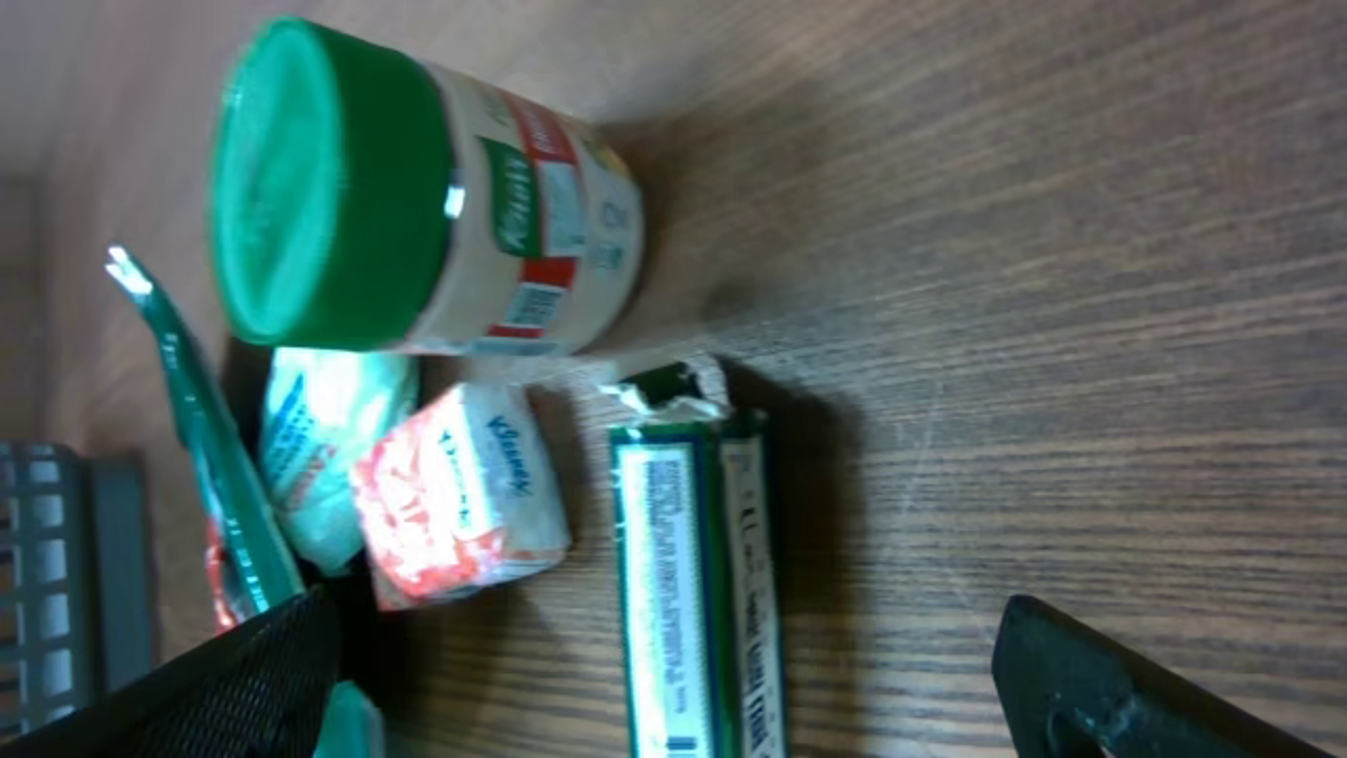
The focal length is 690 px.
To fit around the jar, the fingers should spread 60 millimeters.
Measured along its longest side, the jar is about 97 millimeters.
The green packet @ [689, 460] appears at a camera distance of 133 millimeters.
